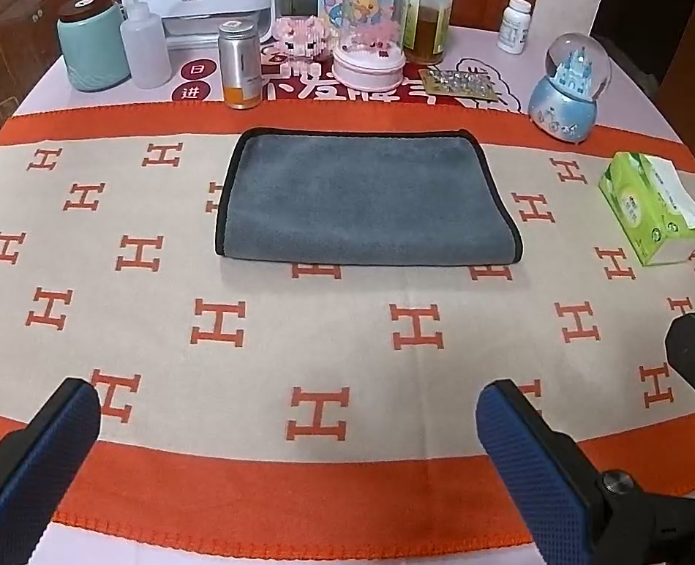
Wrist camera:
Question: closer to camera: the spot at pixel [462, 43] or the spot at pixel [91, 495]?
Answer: The spot at pixel [91, 495]

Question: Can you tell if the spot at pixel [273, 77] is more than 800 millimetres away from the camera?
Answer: No

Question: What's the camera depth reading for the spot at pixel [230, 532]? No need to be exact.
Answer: ~288 millimetres

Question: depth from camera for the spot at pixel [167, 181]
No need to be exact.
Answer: ~469 millimetres

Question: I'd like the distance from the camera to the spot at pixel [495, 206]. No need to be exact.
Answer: ~457 millimetres

